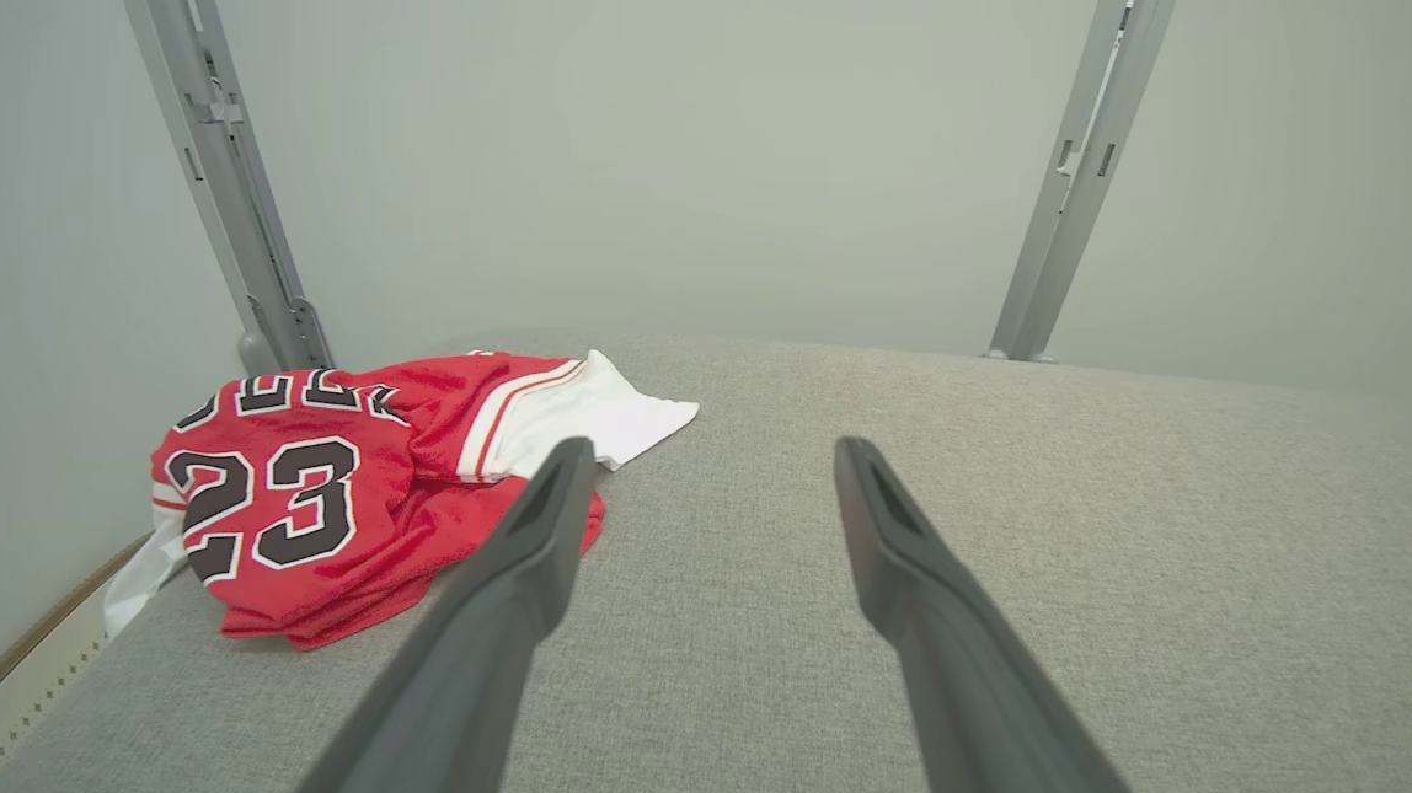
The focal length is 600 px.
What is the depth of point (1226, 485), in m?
0.351
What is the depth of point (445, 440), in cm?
32.6
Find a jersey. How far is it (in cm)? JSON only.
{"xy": [337, 477], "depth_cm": 31.2}
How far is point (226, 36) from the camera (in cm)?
67.8
